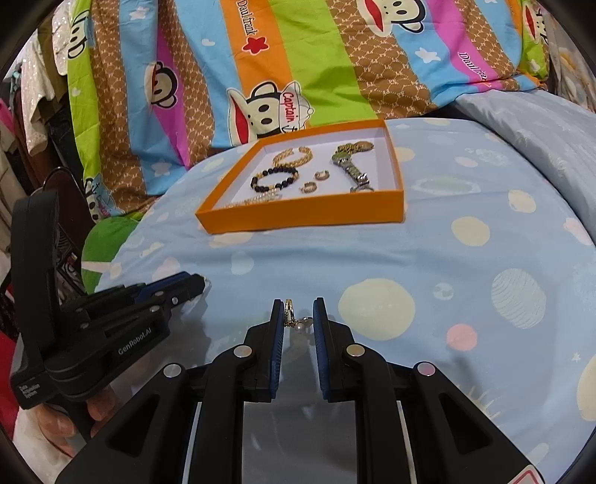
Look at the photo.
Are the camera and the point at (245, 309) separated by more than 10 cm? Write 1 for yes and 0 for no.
1
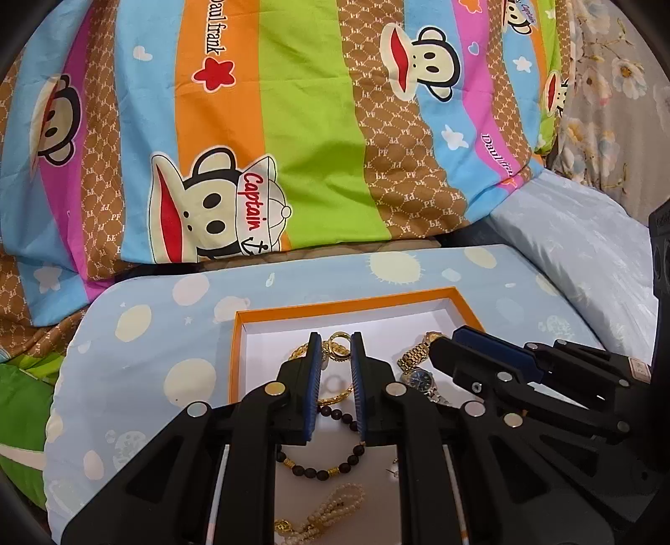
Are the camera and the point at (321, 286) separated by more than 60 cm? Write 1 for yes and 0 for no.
0
